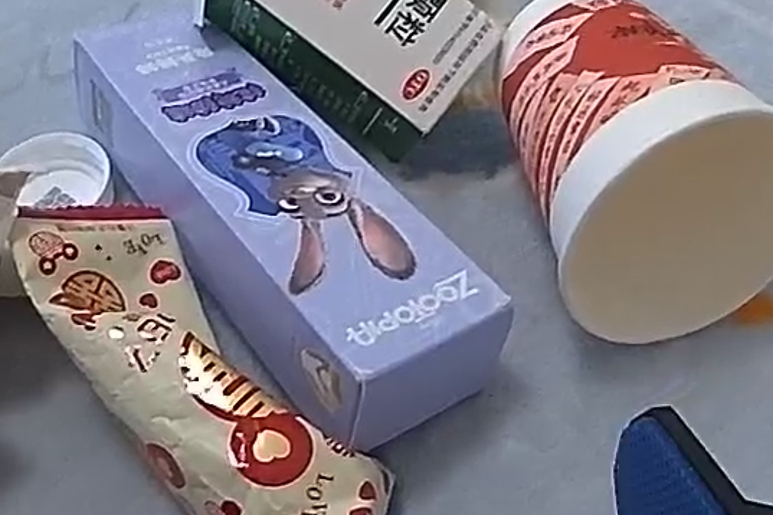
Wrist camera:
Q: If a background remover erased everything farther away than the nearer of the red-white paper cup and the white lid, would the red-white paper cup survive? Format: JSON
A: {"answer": "yes"}
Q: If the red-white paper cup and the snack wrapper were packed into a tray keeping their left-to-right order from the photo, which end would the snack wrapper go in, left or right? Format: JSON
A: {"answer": "left"}
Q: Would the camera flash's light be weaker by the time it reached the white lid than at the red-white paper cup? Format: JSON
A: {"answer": "yes"}
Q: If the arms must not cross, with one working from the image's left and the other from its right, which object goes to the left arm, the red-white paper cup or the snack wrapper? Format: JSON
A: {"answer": "the snack wrapper"}
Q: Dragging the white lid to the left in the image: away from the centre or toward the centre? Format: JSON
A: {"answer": "away from the centre"}
